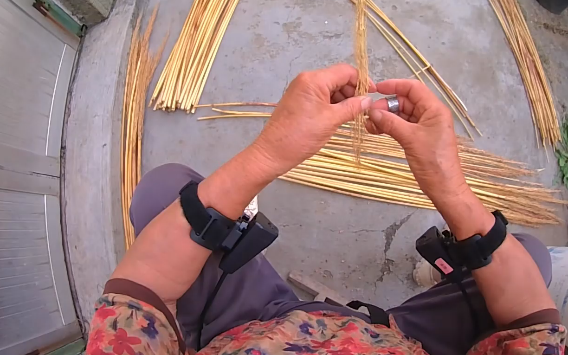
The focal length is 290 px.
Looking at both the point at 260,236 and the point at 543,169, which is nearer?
the point at 260,236

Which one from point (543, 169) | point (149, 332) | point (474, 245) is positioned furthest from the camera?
point (543, 169)

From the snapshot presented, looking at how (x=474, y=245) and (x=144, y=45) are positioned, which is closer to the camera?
(x=474, y=245)

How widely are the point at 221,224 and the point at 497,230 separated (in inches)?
10.52

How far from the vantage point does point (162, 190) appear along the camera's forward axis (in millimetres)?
316

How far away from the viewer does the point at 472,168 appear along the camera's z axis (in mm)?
677

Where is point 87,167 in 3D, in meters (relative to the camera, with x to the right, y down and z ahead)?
(-0.615, -0.029, 0.735)

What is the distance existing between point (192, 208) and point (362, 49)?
0.213 meters

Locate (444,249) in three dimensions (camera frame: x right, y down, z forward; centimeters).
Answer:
(17.4, 8.0, 27.1)

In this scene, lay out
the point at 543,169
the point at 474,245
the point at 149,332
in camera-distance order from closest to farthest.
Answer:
the point at 149,332 → the point at 474,245 → the point at 543,169

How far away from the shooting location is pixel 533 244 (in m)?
0.260

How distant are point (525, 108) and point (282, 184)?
84.2cm

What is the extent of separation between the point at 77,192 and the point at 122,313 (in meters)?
0.746

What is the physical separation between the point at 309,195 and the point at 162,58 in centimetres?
64.6

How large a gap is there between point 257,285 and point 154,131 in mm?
620

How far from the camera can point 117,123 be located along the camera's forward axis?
0.764m

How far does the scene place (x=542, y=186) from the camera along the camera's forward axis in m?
0.645

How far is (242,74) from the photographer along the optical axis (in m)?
0.780

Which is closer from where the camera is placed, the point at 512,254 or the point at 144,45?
the point at 512,254

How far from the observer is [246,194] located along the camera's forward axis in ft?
0.829

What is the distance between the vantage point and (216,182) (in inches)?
9.86

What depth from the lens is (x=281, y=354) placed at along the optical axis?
22.9 cm

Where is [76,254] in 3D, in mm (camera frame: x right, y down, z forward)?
(-681, 250, 725)
